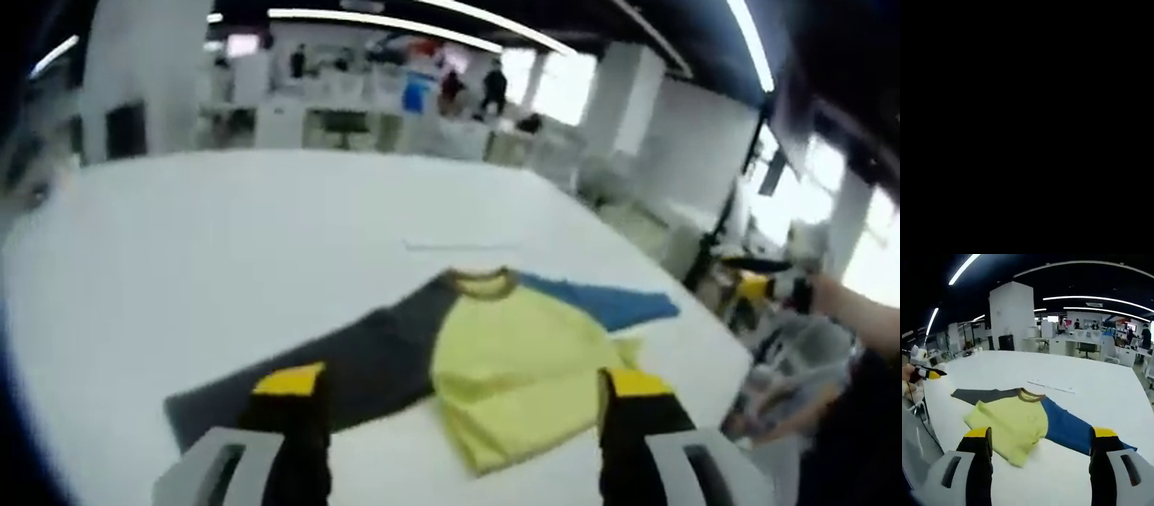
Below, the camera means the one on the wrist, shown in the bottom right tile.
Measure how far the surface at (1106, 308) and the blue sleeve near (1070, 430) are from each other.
6.78 metres
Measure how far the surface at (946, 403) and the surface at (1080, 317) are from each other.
6.94 metres
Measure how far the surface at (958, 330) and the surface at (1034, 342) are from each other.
4.24 metres
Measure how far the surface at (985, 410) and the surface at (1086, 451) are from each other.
0.41 metres
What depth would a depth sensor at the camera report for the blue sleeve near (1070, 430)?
0.32 metres
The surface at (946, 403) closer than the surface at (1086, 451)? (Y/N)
N
